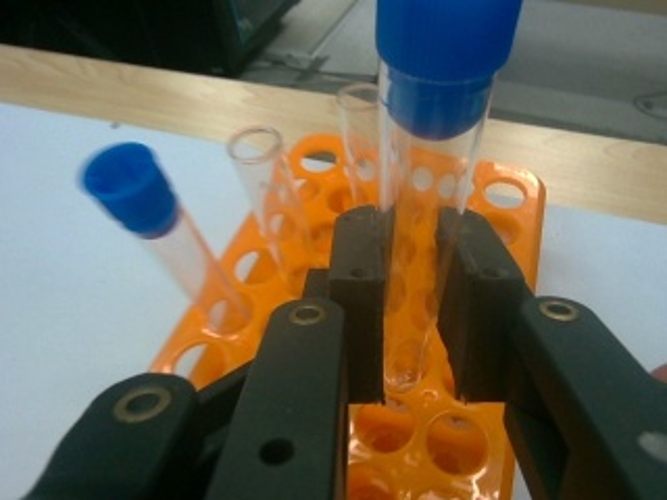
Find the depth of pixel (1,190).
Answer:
approximately 30.8 cm
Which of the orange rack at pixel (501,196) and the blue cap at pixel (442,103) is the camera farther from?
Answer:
the orange rack
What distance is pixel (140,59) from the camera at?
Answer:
approximately 144.2 cm
